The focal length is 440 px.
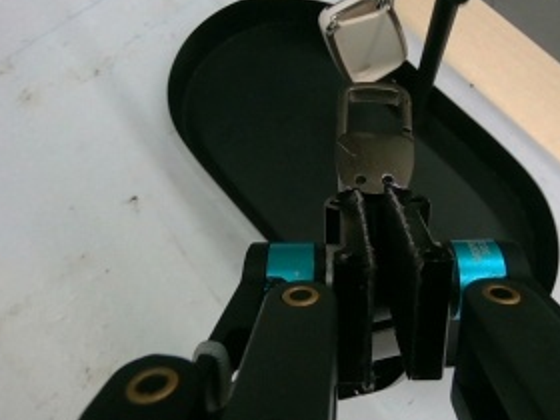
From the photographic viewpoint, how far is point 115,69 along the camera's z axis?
35.3 cm

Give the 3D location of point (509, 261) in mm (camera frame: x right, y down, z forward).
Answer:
(45, 10, 82)

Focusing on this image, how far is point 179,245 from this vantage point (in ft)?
0.990

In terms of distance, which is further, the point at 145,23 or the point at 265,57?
the point at 145,23

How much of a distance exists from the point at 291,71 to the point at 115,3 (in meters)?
0.164

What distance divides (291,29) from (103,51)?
150 millimetres

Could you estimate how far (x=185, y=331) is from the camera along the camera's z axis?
283 mm

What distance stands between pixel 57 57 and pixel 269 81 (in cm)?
17.1

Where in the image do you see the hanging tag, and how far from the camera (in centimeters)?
(365, 35), 22.5 centimeters

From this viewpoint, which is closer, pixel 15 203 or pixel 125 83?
pixel 15 203

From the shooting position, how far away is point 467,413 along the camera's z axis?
7.0cm

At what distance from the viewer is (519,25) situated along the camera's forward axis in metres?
1.082

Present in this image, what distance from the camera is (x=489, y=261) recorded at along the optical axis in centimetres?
8.1

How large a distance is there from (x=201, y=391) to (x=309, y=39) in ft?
1.071

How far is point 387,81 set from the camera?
317 mm

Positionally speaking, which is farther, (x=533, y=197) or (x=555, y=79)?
(x=555, y=79)

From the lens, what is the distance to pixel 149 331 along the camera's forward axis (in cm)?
28.6

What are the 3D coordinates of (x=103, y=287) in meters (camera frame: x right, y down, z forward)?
(-0.115, 0.051, 0.299)
